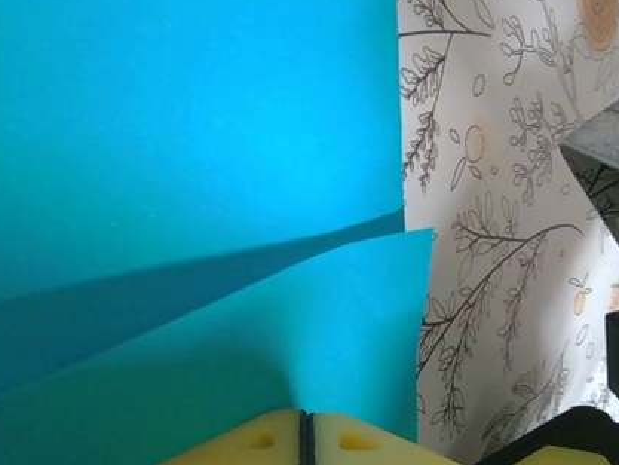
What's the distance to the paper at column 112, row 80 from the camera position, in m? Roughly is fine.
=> about 0.07 metres
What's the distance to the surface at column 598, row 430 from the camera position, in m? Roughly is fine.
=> about 0.12 metres
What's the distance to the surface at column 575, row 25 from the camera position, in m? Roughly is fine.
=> about 0.18 metres
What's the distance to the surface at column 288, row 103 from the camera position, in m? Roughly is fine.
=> about 0.09 metres
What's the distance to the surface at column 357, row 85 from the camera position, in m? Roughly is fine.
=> about 0.10 metres
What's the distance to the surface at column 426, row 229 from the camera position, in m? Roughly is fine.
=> about 0.12 metres
